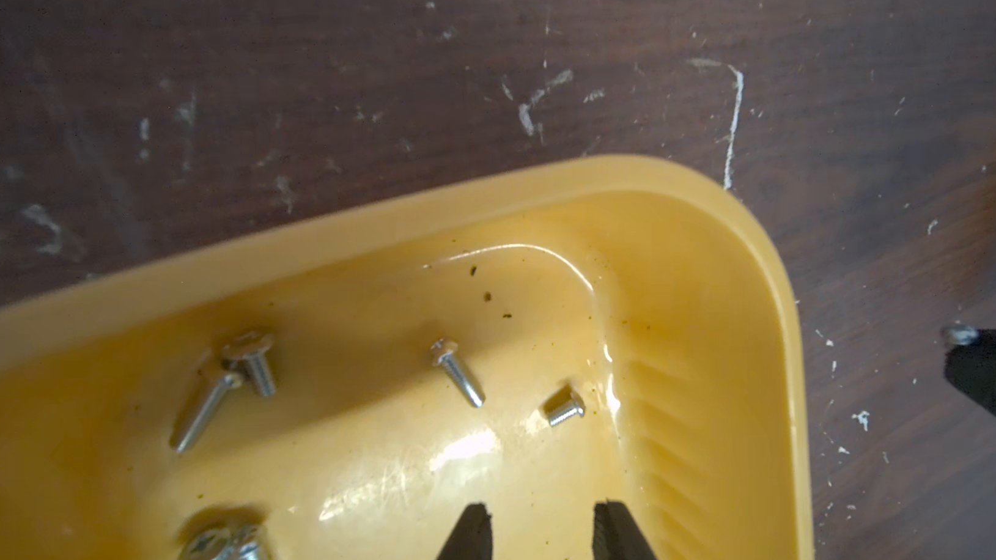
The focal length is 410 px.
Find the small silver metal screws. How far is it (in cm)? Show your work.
Position in the image: (458, 369)
Endpoints: (439, 340), (475, 407)
Span in pixels = sqrt((475 - 439)^2 + (407 - 340)^2) = 76 px
Real span: about 2.3 cm
Distance from the camera = focal length * real span / span in pixels = 410 * 2.3 / 76 = 12.4 cm
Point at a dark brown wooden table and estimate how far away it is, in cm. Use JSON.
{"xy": [326, 55], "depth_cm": 10.6}
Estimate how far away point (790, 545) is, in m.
0.11
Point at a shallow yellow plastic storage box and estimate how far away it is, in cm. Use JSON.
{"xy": [708, 309], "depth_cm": 10.7}
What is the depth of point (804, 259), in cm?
18.8
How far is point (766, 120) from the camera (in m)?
0.17
